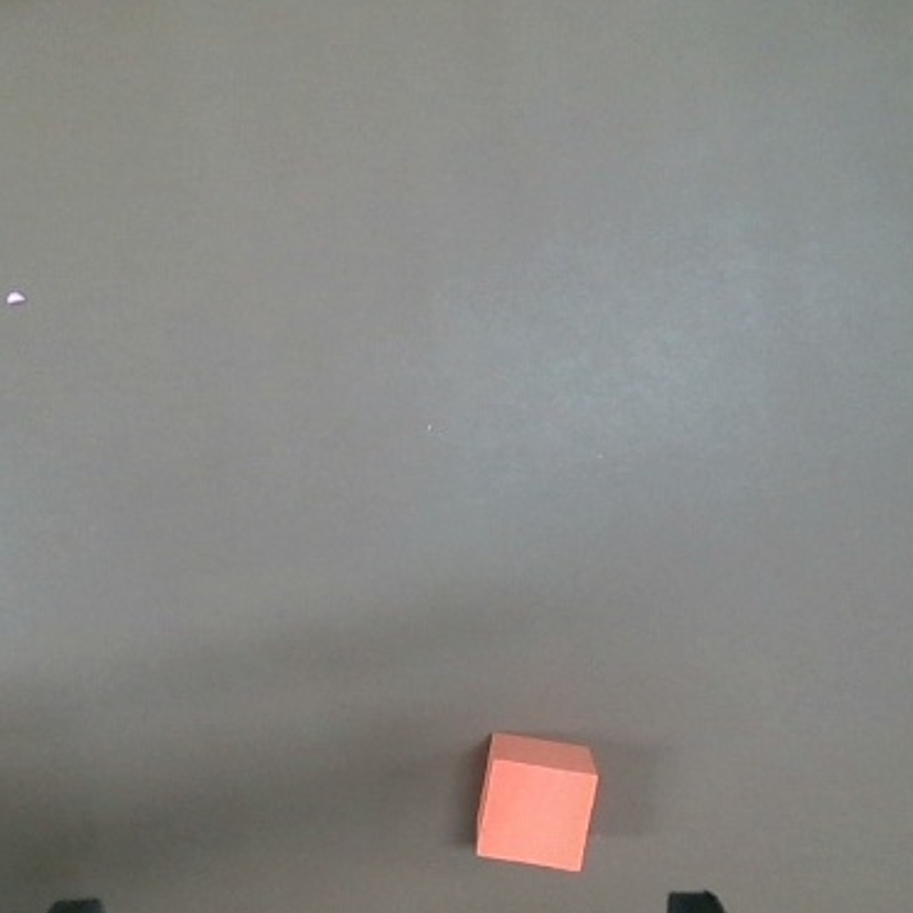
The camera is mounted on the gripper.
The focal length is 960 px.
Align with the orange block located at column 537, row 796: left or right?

right

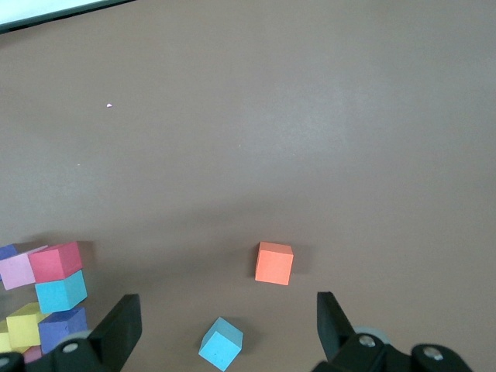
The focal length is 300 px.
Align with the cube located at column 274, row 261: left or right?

right

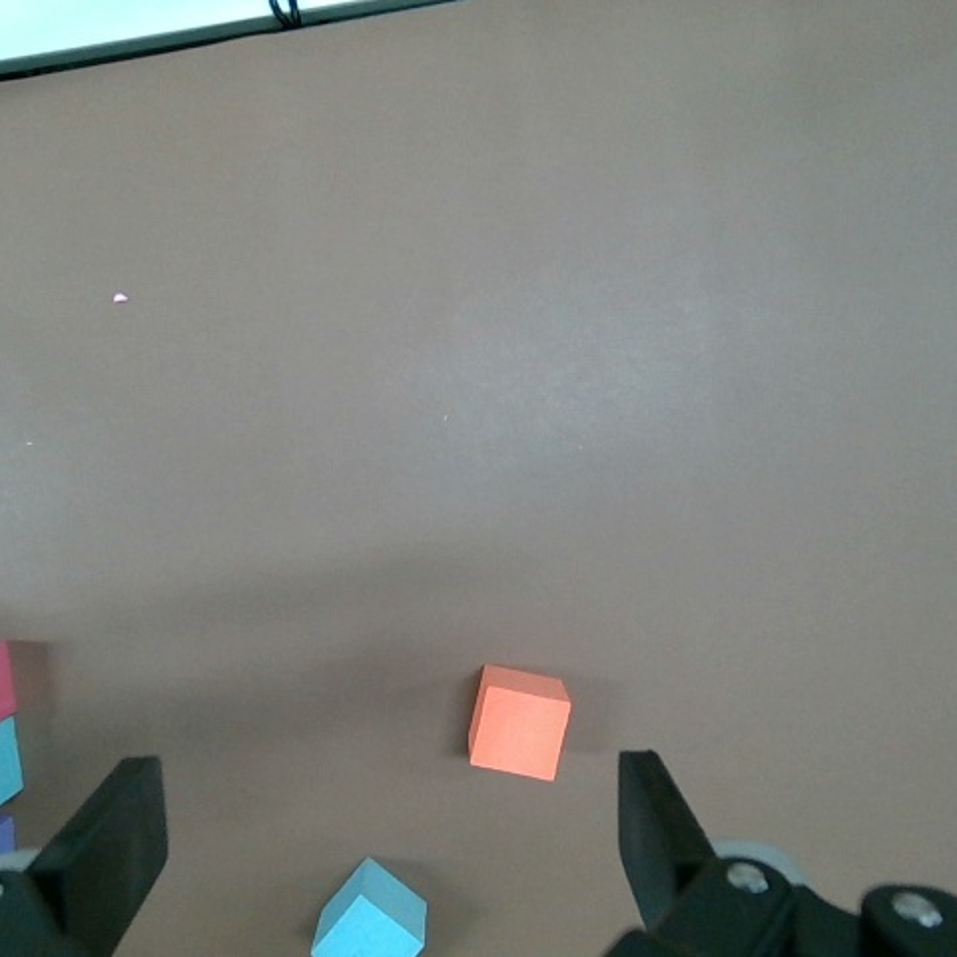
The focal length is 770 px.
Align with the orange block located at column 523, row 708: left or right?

right

